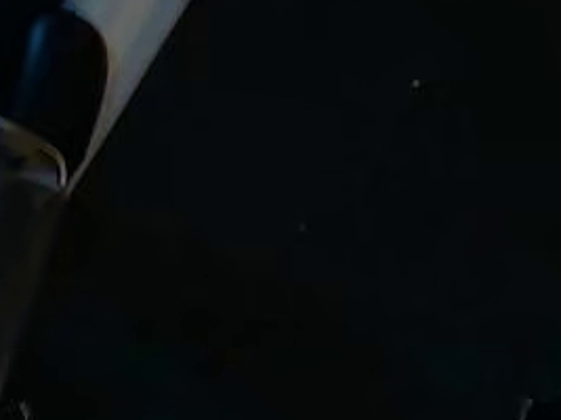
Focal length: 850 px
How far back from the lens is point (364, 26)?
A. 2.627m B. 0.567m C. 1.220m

B

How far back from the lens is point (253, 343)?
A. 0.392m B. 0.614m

B

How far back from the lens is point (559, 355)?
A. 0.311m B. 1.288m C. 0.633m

C

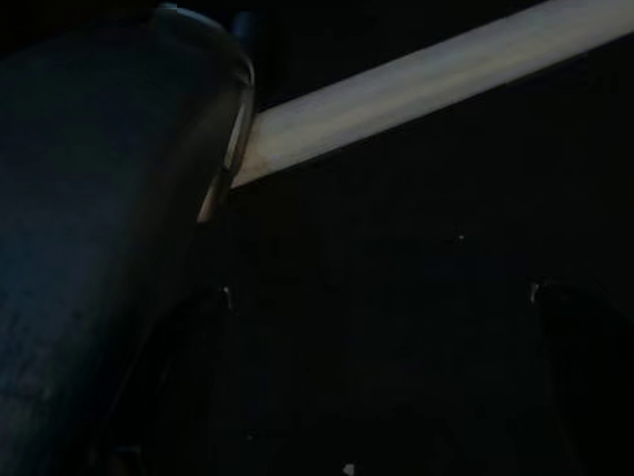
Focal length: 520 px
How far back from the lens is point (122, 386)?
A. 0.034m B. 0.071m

B

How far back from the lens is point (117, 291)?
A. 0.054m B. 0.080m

B

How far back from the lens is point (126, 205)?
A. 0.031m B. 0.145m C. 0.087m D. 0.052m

C

